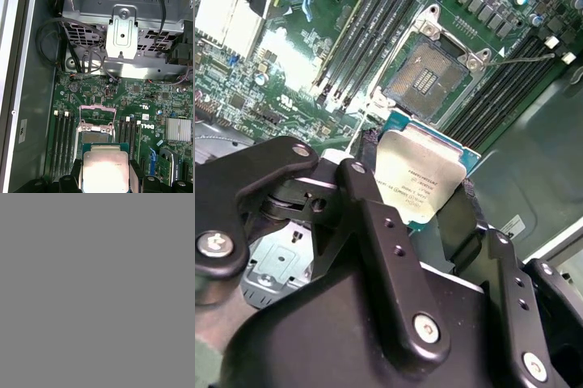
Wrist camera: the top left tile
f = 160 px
how wide would u say the finned silver heatsink at (178, 129) is
A rough figure will do. Don't use digits. Answer: five centimetres
Can you measure the perforated grey metal cage at (123, 30) to the finned silver heatsink at (178, 129)? A rough figure will do. Don't use digits. Answer: twenty-one centimetres
please estimate depth for the finned silver heatsink at (178, 129)
A rough figure will do. Don't use digits. Answer: thirty centimetres
